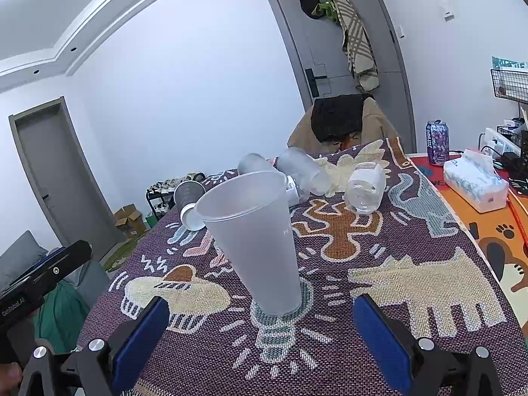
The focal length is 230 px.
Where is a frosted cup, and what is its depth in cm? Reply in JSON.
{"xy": [267, 256], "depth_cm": 20.3}
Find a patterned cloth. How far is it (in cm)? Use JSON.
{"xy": [242, 382], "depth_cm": 20.0}
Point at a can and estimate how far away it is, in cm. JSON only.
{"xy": [437, 133], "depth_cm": 41.1}
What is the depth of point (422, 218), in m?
0.32
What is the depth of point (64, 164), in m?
1.89
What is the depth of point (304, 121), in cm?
112.1
